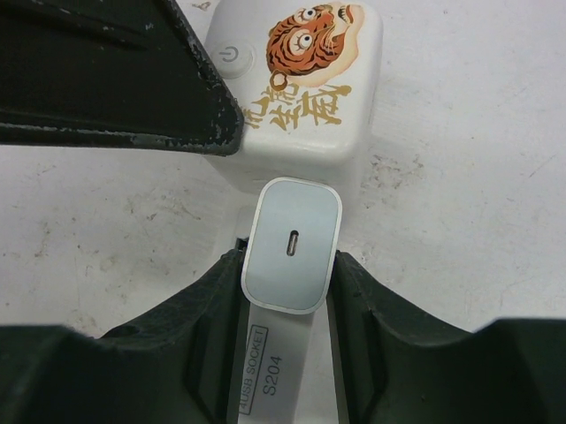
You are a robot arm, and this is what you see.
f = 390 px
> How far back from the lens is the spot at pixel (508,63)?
0.204 m
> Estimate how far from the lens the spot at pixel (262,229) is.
0.122 m
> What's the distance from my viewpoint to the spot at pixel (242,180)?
0.150 m
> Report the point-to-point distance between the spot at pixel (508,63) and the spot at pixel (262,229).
0.177 m
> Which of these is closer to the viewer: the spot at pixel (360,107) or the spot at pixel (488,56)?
The spot at pixel (360,107)
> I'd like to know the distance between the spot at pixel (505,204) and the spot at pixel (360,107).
0.122 m
